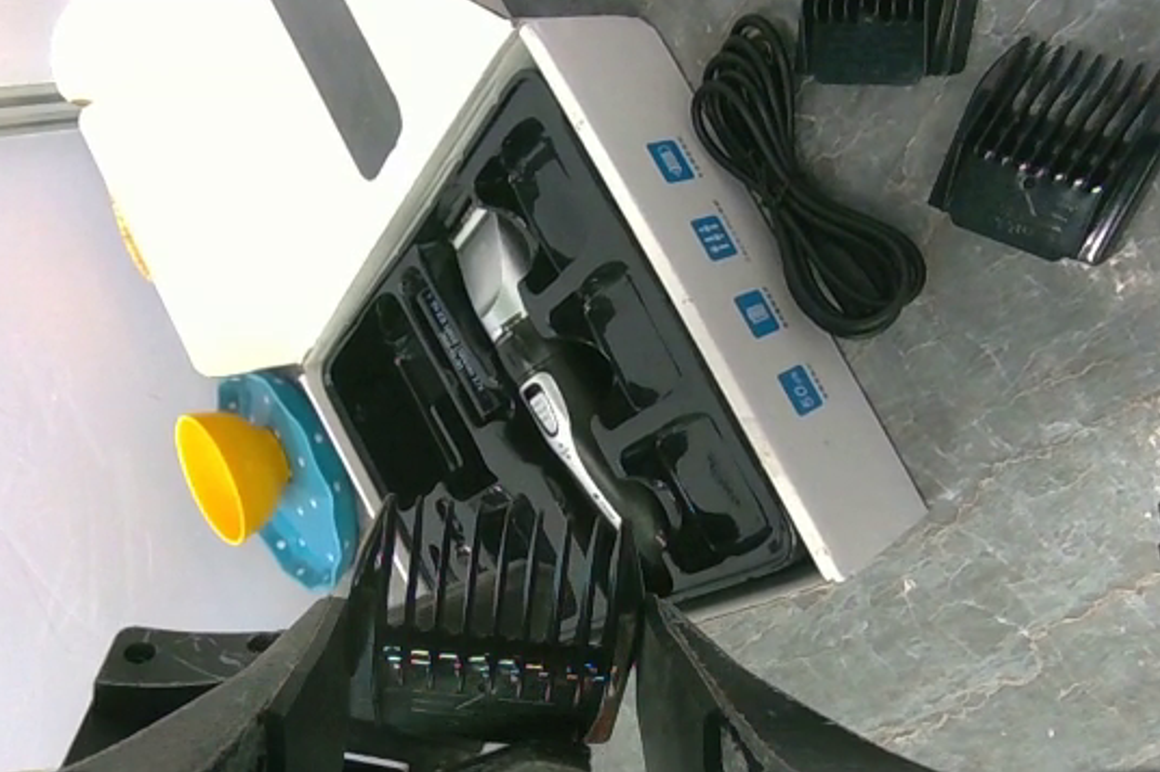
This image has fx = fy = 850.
**Suppose a half-photo thumbnail must exclude the part of the white box at x=267, y=241. Which half, left or right, should it show?**
Right

**If you cut the photo in half but wanted to keep the comb attachment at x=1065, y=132, which half would you keep, right or left?**
Right

